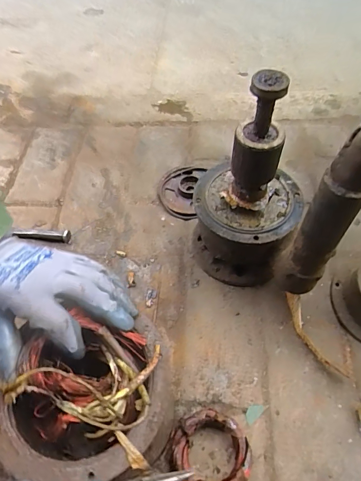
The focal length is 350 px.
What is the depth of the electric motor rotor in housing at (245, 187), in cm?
49.7
